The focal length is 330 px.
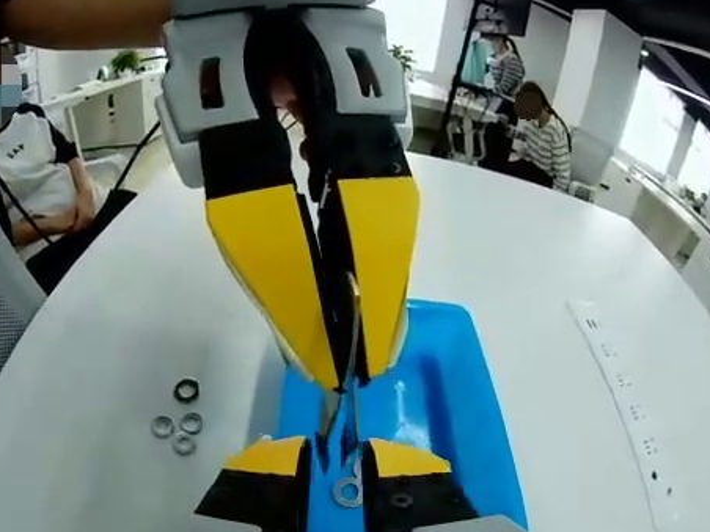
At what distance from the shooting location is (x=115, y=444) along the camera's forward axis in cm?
14.7

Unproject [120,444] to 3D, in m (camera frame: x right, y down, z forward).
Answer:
(-0.149, 0.111, 0.148)

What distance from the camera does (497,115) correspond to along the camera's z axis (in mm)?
1889

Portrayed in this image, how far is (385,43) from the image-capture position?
101 millimetres

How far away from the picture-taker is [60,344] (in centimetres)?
19.0

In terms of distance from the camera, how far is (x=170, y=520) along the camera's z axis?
0.122 meters

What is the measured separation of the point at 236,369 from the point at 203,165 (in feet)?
0.590

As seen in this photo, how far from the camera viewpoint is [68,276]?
25.0cm

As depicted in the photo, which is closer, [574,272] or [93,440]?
[93,440]

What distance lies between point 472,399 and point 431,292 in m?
0.145

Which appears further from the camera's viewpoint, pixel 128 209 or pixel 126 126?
pixel 126 126

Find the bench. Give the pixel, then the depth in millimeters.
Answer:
(73, 377), 172 millimeters

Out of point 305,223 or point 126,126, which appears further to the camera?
point 126,126

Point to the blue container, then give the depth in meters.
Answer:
(464,396), 0.198 meters

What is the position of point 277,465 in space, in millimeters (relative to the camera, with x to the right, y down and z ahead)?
(-21, 56, 79)

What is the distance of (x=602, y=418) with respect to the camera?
21.9 centimetres

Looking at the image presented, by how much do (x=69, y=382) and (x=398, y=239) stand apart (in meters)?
0.257

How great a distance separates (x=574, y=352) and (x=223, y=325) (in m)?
0.339

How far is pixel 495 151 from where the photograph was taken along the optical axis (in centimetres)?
209.4
